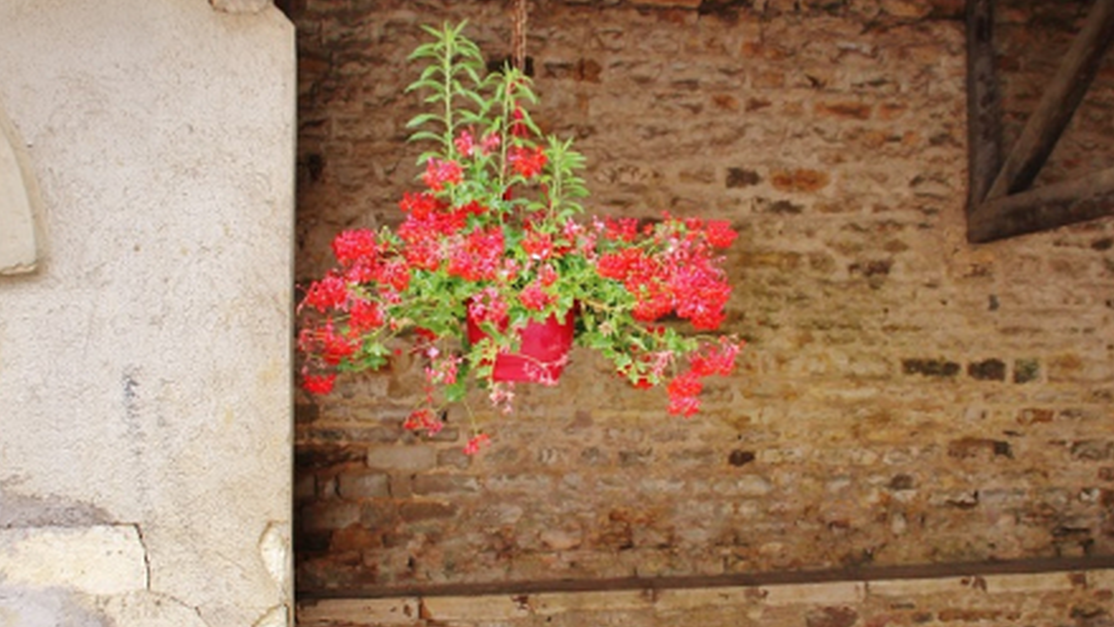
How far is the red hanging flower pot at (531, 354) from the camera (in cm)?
247.7
